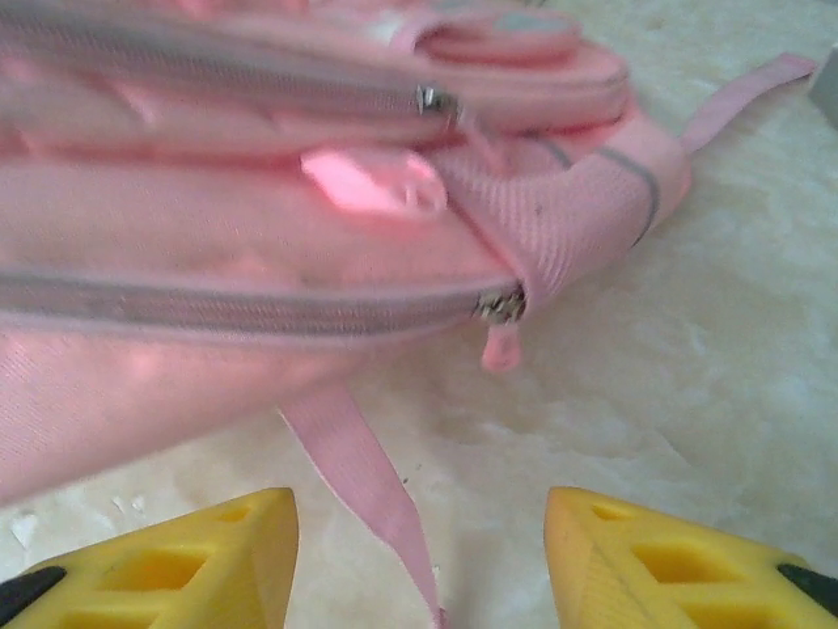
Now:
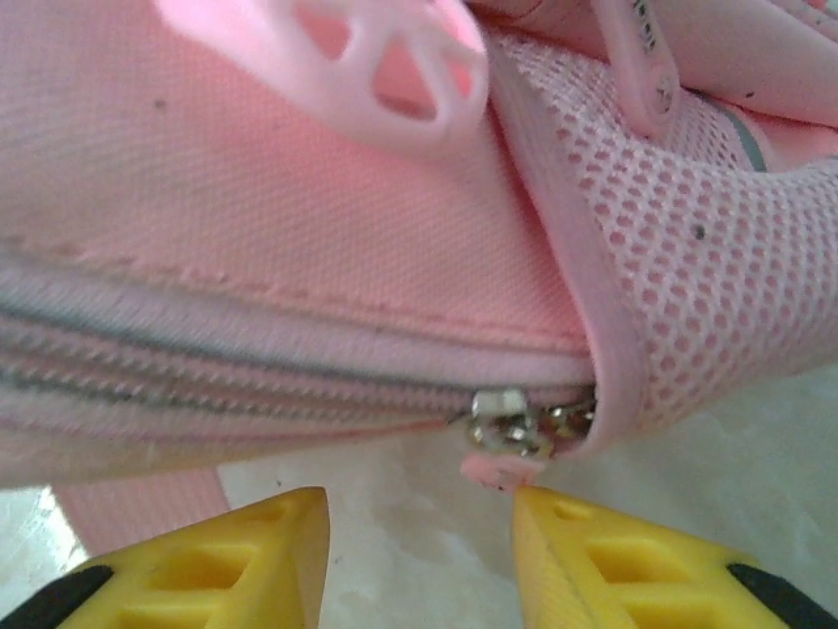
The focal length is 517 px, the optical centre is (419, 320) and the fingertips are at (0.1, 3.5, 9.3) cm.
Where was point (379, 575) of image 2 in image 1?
[450, 464]
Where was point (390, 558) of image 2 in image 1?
[454, 451]
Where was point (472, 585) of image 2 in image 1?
[510, 446]
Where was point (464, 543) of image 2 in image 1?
[496, 423]
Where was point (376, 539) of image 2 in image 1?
[439, 443]
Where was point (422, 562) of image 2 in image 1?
[475, 446]
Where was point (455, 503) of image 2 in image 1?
[481, 403]
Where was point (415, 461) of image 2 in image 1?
[444, 388]
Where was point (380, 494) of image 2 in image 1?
[429, 415]
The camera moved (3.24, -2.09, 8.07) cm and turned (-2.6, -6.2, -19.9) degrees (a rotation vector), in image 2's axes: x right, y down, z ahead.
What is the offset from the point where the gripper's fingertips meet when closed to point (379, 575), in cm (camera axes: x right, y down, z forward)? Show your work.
In image 1: (450, 464)
Lens distortion: small
Corrected for the turn = (450, 464) rotated by (2.6, 6.2, 19.9) degrees = (458, 452)
Parallax in y = 452 − 575 = -123 px
Pixels from centre = 452 − 320 = 132 px
Depth = (focal length × move down − pixels from centre × move ahead) / parallax = (517 × (-2.09) − 132 × 8.07) / (-123) = (-1080.53 − 1065.24) / (-123) = -2145.77 / (-123) = 17.4 cm
Right of the camera = (x − centre x) × depth / focal length = (379 − 419) × 17.4 / 517 = -1.3 cm
Down from the camera = (y − centre y) × depth / focal length = (575 − 320) × 17.4 / 517 = 8.6 cm
From the fingertips = (right, down, depth) − fingertips = (-1.3, 8.6, 17.4) − (0.1, 3.5, 9.3) = (-1.4, 5.1, 8.1) cm
Would the fingertips close on that exact spot? no
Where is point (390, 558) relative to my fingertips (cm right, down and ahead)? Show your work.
In image 1: (454, 451)
Lens distortion: small
Corrected for the turn = (454, 451) rotated by (2.6, 6.2, 19.9) degrees = (466, 441)
Parallax in y = 441 − 558 = -117 px
Pixels from centre = 441 − 320 = 121 px
Depth = (focal length × move down − pixels from centre × move ahead) / parallax = (517 × (-2.09) − 121 × 8.07) / (-117) = (-1080.53 − 976.47) / (-117) = -2057 / (-117) = 17.6 cm
Right of the camera = (x − centre x) × depth / focal length = (390 − 419) × 17.6 / 517 = -1.0 cm
Down from the camera = (y − centre y) × depth / focal length = (558 − 320) × 17.6 / 517 = 8.1 cm
From the fingertips = (right, down, depth) − fingertips = (-1.0, 8.1, 17.6) − (0.1, 3.5, 9.3) = (-1.1, 4.6, 8.3) cm
Would the fingertips close on that exact spot? no
